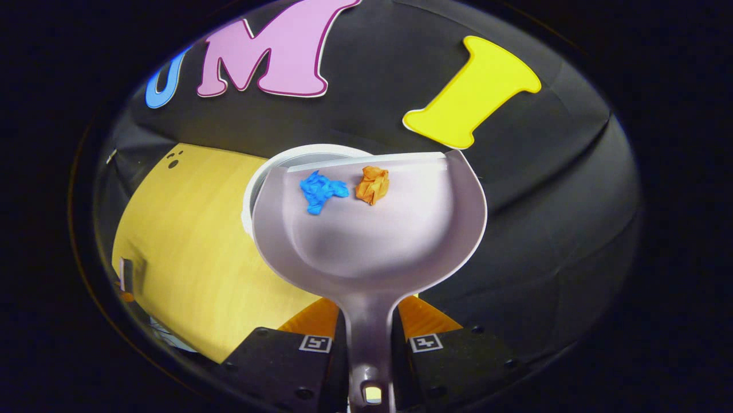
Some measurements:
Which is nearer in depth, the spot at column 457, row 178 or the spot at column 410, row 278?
spot at column 410, row 278
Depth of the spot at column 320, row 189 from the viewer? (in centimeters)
17.9
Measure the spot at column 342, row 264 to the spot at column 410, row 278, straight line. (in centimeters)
6.2
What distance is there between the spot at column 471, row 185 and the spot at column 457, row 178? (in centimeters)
2.1
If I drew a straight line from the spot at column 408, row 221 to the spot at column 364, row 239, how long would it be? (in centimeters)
4.6
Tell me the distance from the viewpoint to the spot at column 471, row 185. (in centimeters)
15.0
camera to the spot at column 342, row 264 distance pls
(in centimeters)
15.9
